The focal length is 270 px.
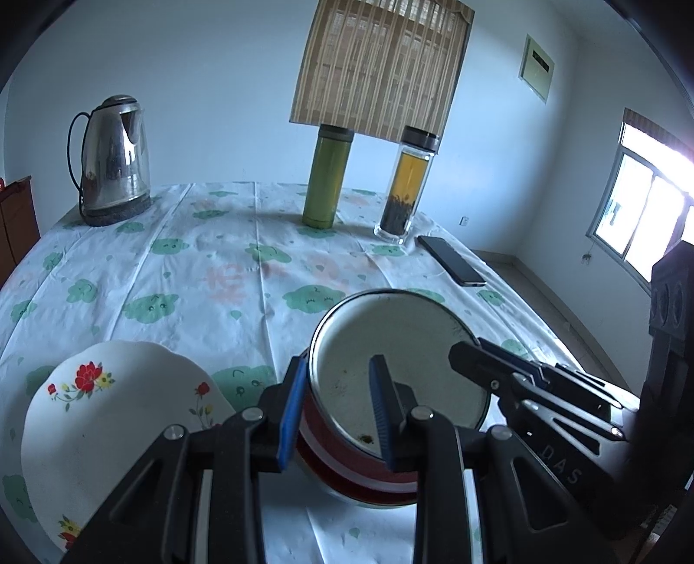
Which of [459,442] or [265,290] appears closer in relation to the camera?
[459,442]

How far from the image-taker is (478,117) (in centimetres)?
161.6

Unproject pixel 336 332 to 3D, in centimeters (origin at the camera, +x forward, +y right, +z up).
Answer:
(15.1, -0.2, -2.1)

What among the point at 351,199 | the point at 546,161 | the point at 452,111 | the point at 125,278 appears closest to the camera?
the point at 125,278

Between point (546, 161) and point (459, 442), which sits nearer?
point (459, 442)

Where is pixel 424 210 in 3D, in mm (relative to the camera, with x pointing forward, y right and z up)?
(2107, 731, 735)

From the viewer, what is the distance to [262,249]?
35.5 cm

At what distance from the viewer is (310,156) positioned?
1566mm

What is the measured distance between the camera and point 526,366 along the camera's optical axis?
4.66 inches

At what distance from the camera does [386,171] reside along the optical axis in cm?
179.1

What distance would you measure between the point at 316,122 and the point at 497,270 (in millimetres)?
2370

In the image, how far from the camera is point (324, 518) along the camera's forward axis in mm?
126

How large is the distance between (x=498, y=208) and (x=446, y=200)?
2.433 ft

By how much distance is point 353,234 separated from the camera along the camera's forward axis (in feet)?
1.518

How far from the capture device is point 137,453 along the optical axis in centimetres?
11.8

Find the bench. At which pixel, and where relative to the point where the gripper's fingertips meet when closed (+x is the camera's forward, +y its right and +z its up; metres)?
(208, 278), offset (0.156, -0.153, 0.056)

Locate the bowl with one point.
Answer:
(397,382)

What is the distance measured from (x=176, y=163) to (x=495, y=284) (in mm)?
1751

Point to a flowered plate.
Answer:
[104,430]

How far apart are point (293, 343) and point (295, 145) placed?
1.613 meters
